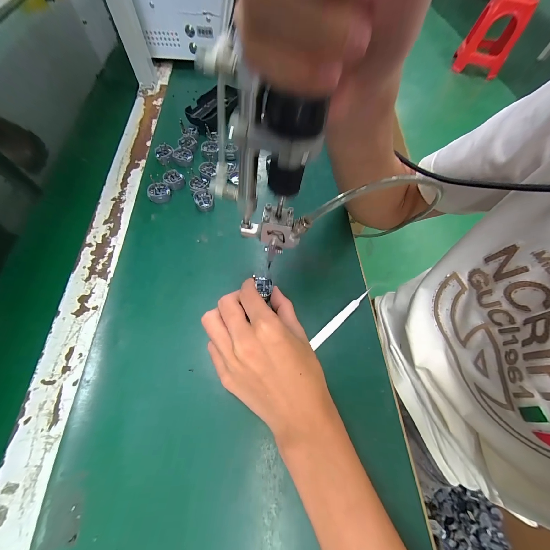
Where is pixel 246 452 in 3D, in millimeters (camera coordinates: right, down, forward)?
(-24, 152, 202)

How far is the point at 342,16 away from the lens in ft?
0.28

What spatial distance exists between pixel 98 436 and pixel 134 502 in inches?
2.37

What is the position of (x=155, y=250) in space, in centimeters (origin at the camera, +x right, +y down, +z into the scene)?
(-14.8, -3.0, 29.0)

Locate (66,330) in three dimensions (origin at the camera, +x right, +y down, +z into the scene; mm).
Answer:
(-215, 57, 242)

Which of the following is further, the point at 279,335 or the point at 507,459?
the point at 507,459

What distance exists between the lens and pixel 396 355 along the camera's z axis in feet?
1.21

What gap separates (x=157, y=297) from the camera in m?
0.27

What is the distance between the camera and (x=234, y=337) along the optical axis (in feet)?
0.60

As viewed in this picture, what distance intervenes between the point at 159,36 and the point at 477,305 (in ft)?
2.29

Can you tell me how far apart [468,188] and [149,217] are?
0.37m

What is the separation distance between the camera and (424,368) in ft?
1.06

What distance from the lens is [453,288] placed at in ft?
0.94

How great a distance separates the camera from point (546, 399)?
202mm

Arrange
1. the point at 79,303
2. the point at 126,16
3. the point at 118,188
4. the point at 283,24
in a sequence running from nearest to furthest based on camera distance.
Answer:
the point at 283,24, the point at 79,303, the point at 118,188, the point at 126,16

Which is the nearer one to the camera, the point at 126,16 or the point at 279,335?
the point at 279,335

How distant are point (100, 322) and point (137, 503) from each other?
16.0 cm

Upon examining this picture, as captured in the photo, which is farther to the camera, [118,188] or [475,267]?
[118,188]

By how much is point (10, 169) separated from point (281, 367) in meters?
0.89

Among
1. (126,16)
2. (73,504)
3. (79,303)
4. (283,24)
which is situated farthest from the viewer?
(126,16)

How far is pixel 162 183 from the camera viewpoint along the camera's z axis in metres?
0.33

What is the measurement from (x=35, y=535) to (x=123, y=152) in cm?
43.8

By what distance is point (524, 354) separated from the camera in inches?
8.49
